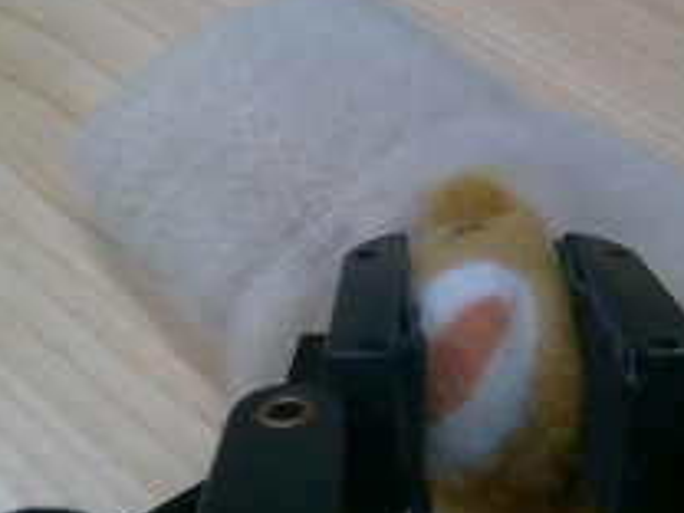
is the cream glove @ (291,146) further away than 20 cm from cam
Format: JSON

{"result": false}

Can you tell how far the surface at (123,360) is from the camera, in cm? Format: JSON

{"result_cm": 13.6}

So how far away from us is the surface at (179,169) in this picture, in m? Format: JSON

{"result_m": 0.131}

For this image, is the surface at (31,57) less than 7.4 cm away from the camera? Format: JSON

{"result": false}

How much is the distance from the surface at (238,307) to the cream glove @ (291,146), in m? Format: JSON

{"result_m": 0.036}

